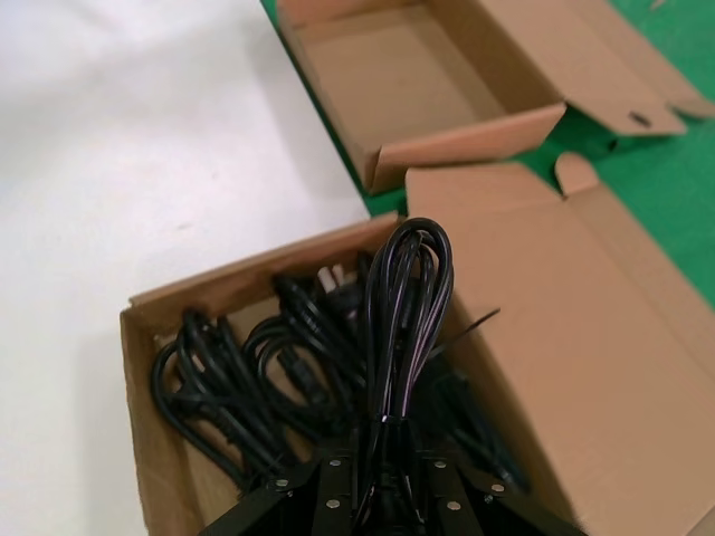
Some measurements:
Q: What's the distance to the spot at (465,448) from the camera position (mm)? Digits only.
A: 246
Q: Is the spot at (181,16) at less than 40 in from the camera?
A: yes
